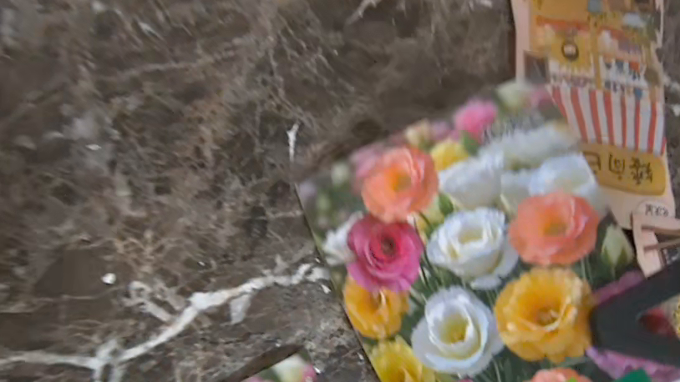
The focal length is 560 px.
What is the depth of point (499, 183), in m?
0.244
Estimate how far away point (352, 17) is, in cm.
28.3
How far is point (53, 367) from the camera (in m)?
0.216
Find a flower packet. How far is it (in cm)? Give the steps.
Pixel: (464, 228)
Edge pixels: (359, 335), (610, 213)
Size in pixels = √((610 − 359)² + (335 − 213)²) = 279 px
Actual size ≈ 11.4 cm
Distance = focal length × actual size ÷ size in pixels = 560 × 11.4 ÷ 279 = 22.9 cm
